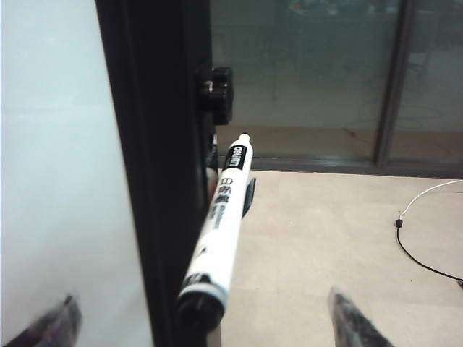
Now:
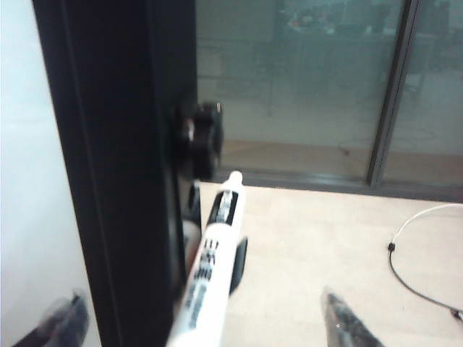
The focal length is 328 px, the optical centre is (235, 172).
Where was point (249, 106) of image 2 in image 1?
[254, 91]
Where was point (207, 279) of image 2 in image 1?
[226, 202]
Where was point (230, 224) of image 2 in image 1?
[241, 169]
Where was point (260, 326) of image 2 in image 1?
[272, 301]
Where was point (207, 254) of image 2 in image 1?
[224, 187]
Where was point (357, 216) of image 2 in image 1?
[364, 195]
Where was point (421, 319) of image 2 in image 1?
[428, 291]
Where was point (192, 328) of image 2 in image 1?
[216, 229]
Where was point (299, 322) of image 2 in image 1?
[309, 296]
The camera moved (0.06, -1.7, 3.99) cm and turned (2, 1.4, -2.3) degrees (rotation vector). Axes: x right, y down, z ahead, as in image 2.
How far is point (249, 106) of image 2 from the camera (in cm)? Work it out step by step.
In image 1: (254, 91)
Lens distortion: small
Corrected for the turn = (254, 91) rotated by (-2, -1.4, 2.3) degrees = (249, 104)
Shift in y = 104 - 106 = -2 px, too small to triangulate
Depth ~ 171.8 cm
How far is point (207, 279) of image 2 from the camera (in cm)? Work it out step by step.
In image 1: (226, 202)
Lens distortion: small
Corrected for the turn = (226, 202) rotated by (-2, -1.4, 2.3) degrees = (216, 213)
Shift in y = 213 - 279 = -66 px
Pixels from centre = 213 - 172 = 41 px
Depth = (focal length * move down - pixels from centre * move ahead) / shift = (328 * (-1.7) - 41 * 3.99) / (-66) = (-557.6 - 163.59) / (-66) = -721.19 / (-66) = 10.9 cm
